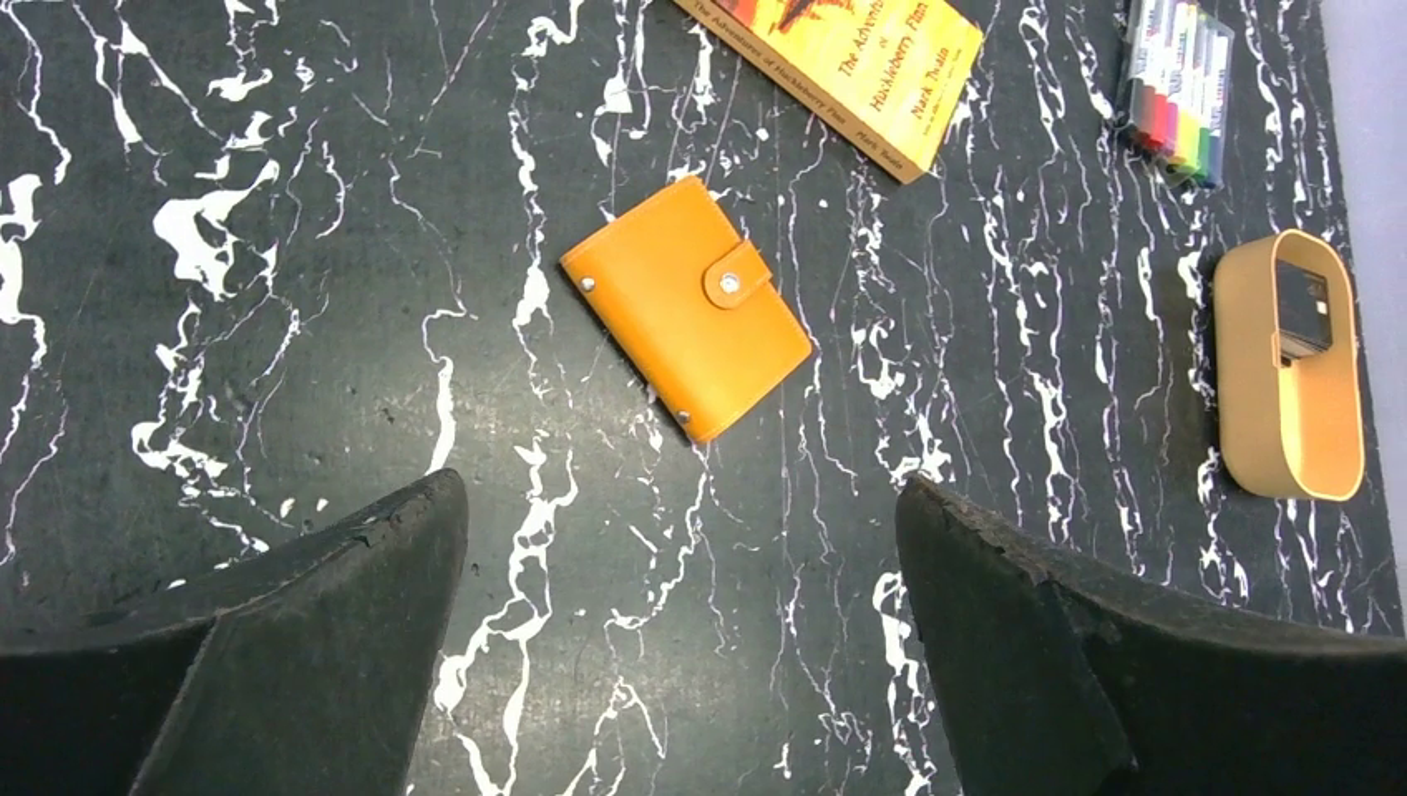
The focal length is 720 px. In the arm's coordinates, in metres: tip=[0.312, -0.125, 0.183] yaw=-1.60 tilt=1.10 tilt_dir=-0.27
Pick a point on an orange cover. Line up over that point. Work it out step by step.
Orange cover: at (671, 277)
Going straight down, the gripper lands at: (511, 509)
Error right in the image ≈ 0.062 m
Error up in the image ≈ 0.103 m
Image right, in the arm's axes = (cos(yaw), sin(yaw)) = (cos(-1.60), sin(-1.60)) = (-0.029, -1.000)
Image up, in the arm's axes = (-sin(yaw), cos(yaw)) = (1.000, -0.029)
Move = error right × image right + error up × image up = 0.062 × (-0.029, -1.000) + 0.103 × (1.000, -0.029) = (0.101, -0.065) m
New position = tip + move = (0.312, -0.125) + (0.101, -0.065) = (0.413, -0.190) m
Distance to move = √(0.101² + (-0.065)²) = 0.120 m
Already lined up (within 0.02 m)? 0.120 ≥ 0.02, so no
